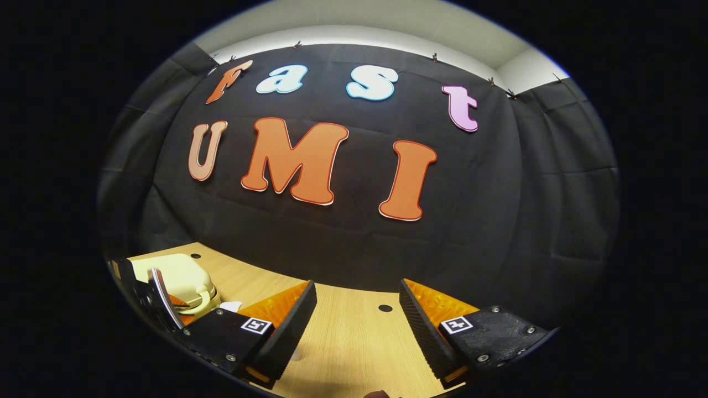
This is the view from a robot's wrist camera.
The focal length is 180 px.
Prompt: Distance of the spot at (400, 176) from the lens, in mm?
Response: about 566 mm

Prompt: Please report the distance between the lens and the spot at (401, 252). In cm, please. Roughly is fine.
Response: about 61 cm

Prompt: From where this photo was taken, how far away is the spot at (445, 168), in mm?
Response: about 564 mm

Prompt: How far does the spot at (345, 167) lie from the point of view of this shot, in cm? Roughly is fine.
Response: about 55 cm

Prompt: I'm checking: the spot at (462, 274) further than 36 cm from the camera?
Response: yes

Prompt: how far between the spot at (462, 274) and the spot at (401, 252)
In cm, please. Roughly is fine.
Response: about 34 cm

